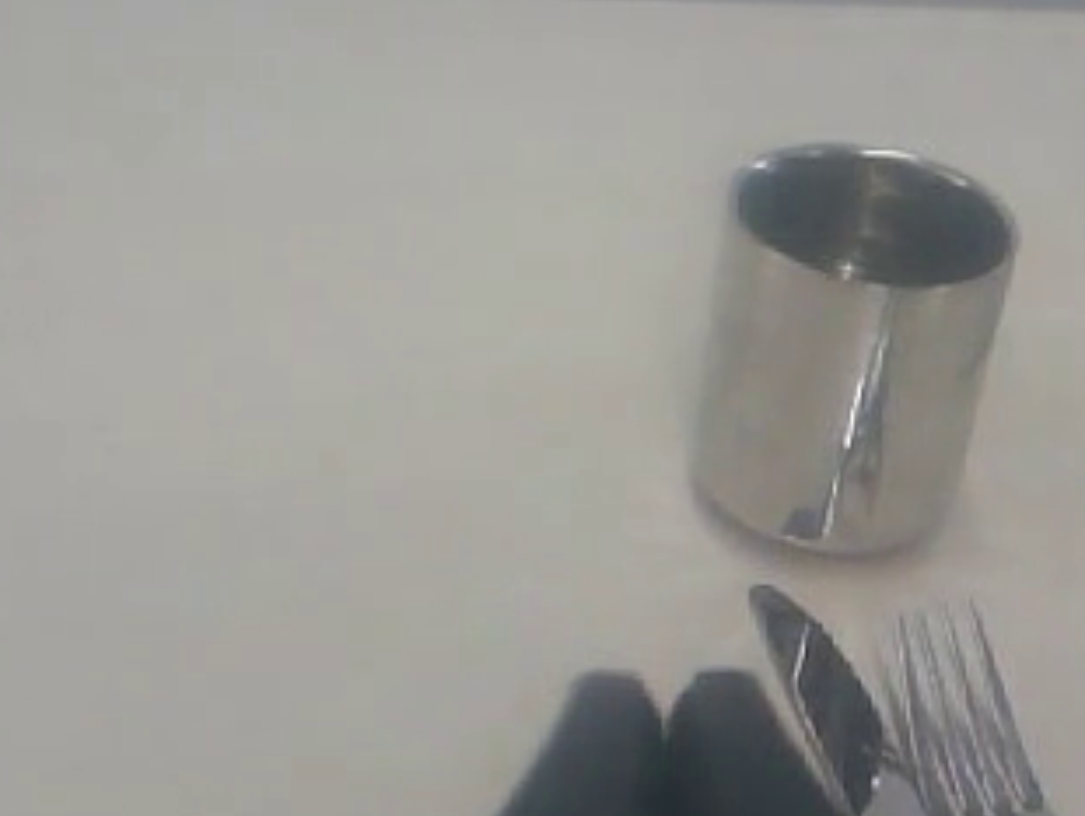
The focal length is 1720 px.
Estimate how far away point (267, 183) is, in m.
0.539
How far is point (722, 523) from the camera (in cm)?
42.1
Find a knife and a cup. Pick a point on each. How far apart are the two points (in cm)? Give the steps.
Knife: at (841, 719), depth ≈ 36.9 cm
Cup: at (897, 386), depth ≈ 38.5 cm
Gap across the image ≈ 7.2 cm
Depth gap = 38.5 - 36.9 = 1.6 cm
Distance = √(gap across the image² + depth gap²) = √(7.2² + 1.6²) = 7.4 cm
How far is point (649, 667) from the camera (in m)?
0.377
